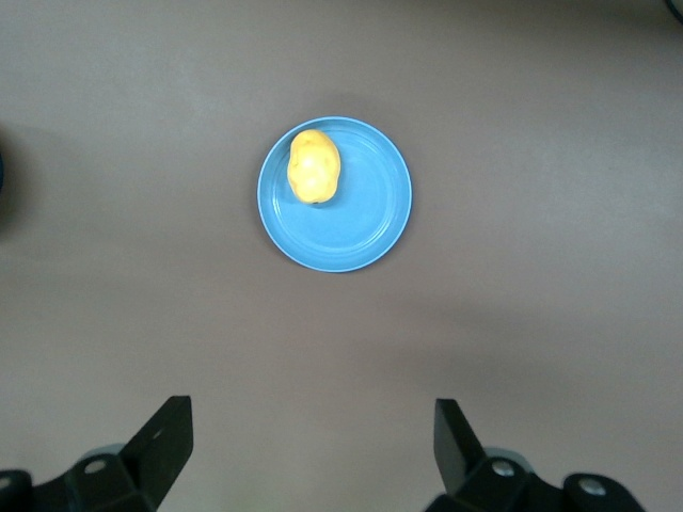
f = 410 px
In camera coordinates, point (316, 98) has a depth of 21.1 inches.
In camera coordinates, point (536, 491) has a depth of 4.0 inches.
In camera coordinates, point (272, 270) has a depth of 22.5 inches.
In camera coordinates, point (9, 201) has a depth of 21.8 inches.
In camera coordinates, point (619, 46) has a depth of 20.8 inches.
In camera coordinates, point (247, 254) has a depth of 22.4 inches.
